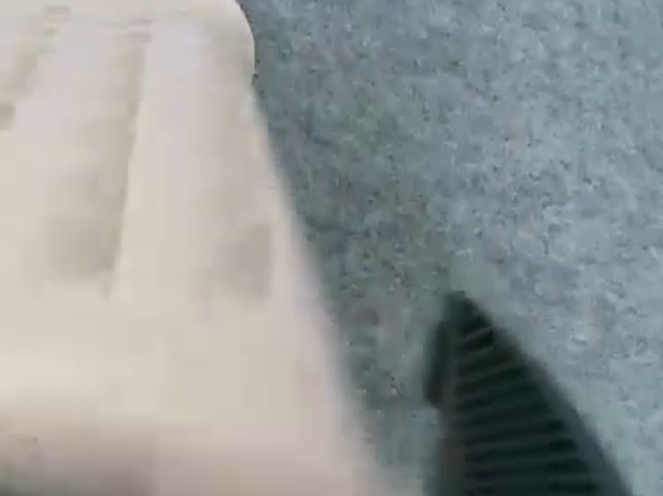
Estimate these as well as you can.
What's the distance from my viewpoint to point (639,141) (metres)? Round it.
Its depth is about 0.26 m.

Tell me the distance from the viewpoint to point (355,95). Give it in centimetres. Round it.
That's 25 cm.

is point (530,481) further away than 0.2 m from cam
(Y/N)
N

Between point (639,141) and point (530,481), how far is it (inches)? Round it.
The distance is about 8 in.

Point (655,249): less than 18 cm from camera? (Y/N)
N

